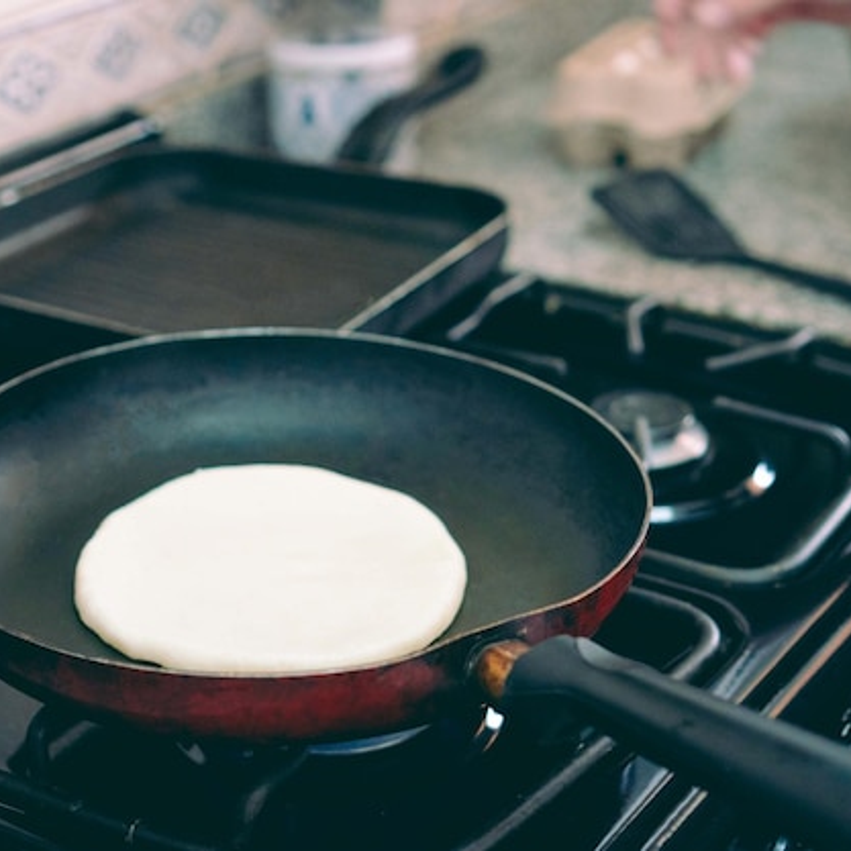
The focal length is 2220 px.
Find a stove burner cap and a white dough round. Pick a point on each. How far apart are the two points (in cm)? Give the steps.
Stove burner cap: at (656, 425), depth: about 104.2 cm
White dough round: at (268, 574), depth: about 90.5 cm
Offset in the image plane: about 18.2 cm
Depth offset = 104.2 - 90.5 = 13.7 cm
Distance = sqrt(offset in the image plane^2 + depth offset^2) = sqrt(18.2^2 + 13.7^2) = 22.8 cm
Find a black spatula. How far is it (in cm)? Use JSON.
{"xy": [717, 243], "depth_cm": 125.6}
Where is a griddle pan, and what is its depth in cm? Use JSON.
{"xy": [205, 243], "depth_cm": 119.5}
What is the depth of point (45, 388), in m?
0.98
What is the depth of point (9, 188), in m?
1.19
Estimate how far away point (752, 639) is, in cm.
91.7
